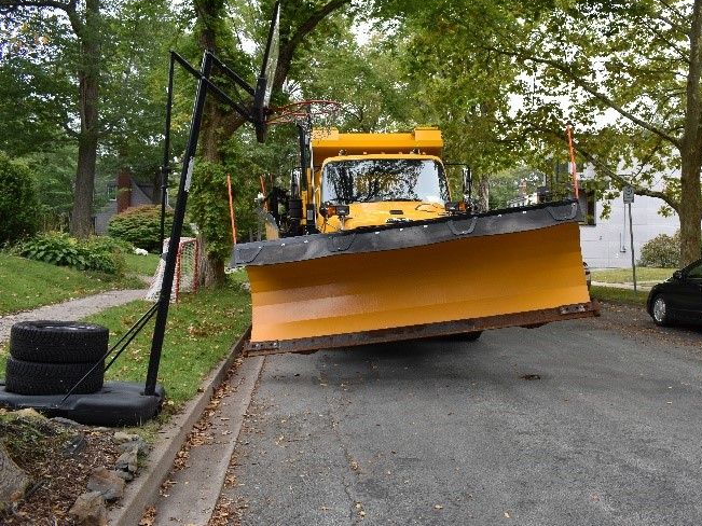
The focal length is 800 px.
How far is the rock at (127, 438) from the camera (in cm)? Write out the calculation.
Edge pixels: (112, 438), (139, 438)
True size ~ 18.3 cm
Apparent size = 139 - 112 = 27 px
Depth = focal length * true size / apparent size = 800 * 18.3 / 27 = 542.2 cm
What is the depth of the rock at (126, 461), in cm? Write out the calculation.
Edge pixels: (133, 446), (133, 473)
True size ~ 16.6 cm
Apparent size = 473 - 446 = 27 px
Depth = focal length * true size / apparent size = 800 * 16.6 / 27 = 491.9 cm
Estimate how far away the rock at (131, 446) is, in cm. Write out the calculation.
Edge pixels: (117, 446), (148, 447)
True size ~ 20.3 cm
Apparent size = sqrt((148 - 117)**2 + (447 - 446)**2) = 31 px
Depth = focal length * true size / apparent size = 800 * 20.3 / 31 = 523.9 cm
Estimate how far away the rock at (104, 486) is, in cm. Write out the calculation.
Edge pixels: (90, 474), (123, 493)
True size ~ 21.5 cm
Apparent size = sqrt((123 - 90)**2 + (493 - 474)**2) = 38 px
Depth = focal length * true size / apparent size = 800 * 21.5 / 38 = 452.6 cm
